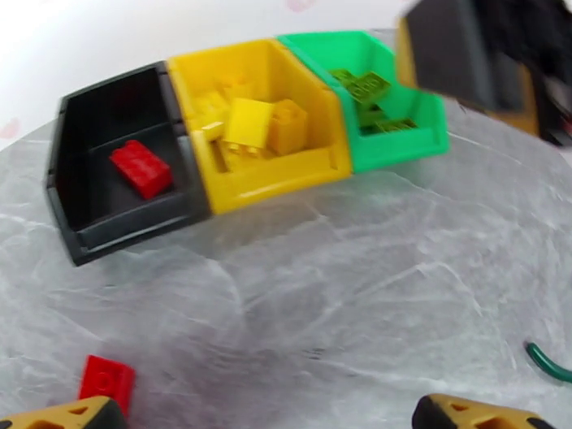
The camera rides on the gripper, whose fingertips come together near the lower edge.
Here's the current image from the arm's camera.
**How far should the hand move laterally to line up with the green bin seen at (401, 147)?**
Right 11.8 cm.

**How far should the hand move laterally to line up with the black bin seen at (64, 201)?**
Left 16.2 cm.

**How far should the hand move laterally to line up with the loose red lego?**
Left 11.0 cm.

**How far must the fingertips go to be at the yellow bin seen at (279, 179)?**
20.0 cm.

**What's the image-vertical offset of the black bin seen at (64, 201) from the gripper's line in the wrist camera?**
Up 1.5 cm.

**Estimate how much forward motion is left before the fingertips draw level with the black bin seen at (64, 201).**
16.3 cm.

